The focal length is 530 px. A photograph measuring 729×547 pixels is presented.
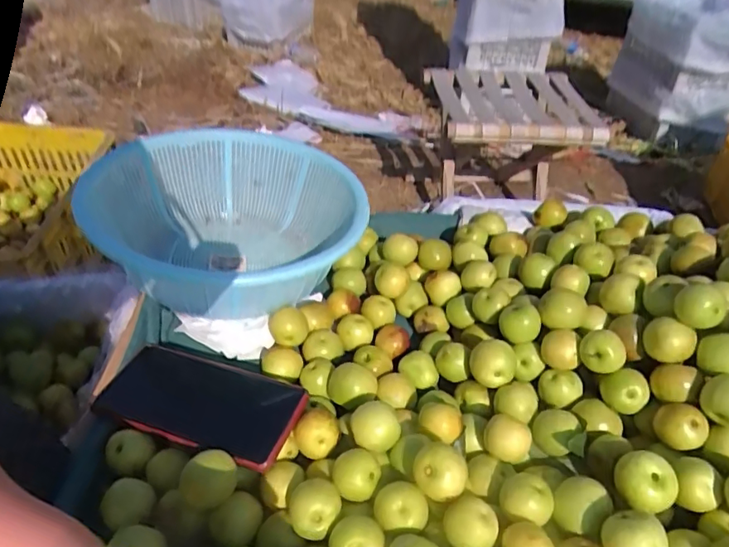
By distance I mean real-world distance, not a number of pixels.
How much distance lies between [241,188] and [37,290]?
335 mm

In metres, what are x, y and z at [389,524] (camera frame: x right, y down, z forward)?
(0.017, 0.167, 0.351)

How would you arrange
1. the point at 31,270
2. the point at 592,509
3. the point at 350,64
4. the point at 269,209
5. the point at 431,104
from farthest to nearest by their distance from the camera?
the point at 350,64 → the point at 431,104 → the point at 31,270 → the point at 269,209 → the point at 592,509

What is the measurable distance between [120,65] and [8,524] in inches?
95.00

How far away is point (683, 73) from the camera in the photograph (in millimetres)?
1710

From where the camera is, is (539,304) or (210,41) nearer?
(539,304)

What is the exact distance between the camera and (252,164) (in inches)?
24.19

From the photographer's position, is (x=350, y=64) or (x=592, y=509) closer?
(x=592, y=509)

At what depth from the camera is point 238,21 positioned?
7.069 ft

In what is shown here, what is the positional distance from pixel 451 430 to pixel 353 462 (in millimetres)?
82

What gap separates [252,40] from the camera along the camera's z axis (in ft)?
7.325

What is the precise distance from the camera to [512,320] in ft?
1.510

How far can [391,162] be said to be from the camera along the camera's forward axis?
57.55 inches

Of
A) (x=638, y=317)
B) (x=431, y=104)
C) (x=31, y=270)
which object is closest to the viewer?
(x=638, y=317)

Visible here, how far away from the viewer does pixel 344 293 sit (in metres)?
0.544

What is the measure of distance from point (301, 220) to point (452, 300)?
0.206m

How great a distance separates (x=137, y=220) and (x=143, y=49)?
2.039 m

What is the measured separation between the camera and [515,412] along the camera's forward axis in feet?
1.395

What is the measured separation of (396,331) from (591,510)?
0.221 m

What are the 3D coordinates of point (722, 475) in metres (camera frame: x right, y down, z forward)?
(0.251, 0.141, 0.367)

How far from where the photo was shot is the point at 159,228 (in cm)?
57.8

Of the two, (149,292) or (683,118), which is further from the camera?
(683,118)

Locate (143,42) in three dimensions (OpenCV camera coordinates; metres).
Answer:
(-0.947, -0.989, 2.252)
